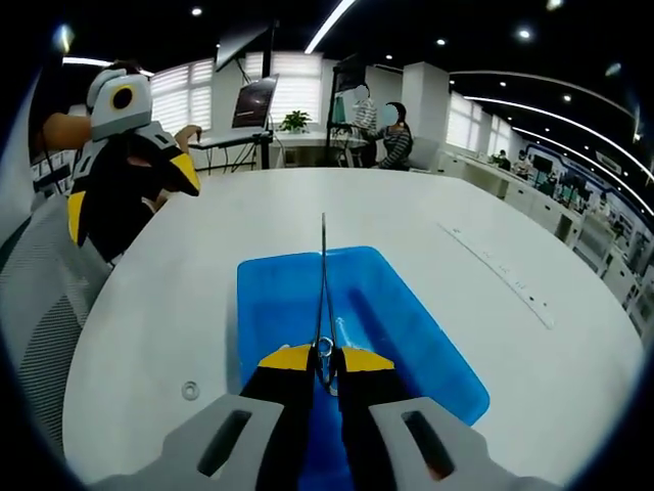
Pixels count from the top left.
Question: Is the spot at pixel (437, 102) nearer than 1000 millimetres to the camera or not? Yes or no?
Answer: no

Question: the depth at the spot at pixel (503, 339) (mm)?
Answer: 160 millimetres

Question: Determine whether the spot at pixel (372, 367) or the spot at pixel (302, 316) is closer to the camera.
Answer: the spot at pixel (372, 367)

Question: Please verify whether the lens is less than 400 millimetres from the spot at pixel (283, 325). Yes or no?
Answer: yes

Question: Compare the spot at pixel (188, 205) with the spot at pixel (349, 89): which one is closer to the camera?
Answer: the spot at pixel (188, 205)

